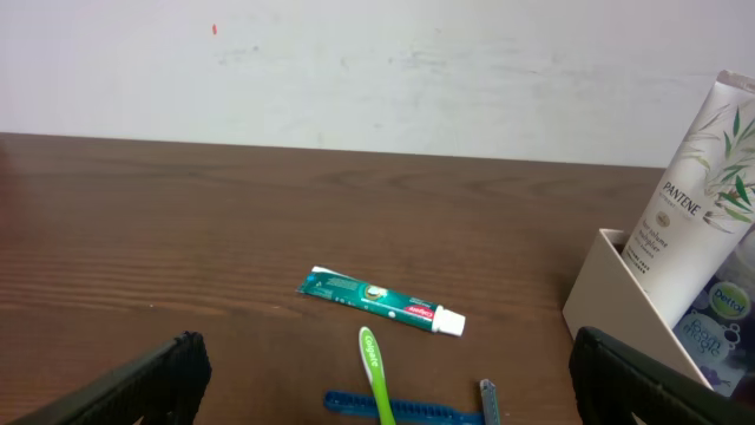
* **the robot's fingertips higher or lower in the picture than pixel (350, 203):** Lower.
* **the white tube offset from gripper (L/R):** 0.19 m to the right.
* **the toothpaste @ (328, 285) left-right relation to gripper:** Left.
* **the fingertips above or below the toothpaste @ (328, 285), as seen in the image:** Below.
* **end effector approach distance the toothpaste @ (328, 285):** 0.20 m.
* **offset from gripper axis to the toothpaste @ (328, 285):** 0.04 m to the left, 0.13 m down.
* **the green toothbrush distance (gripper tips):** 0.19 m.
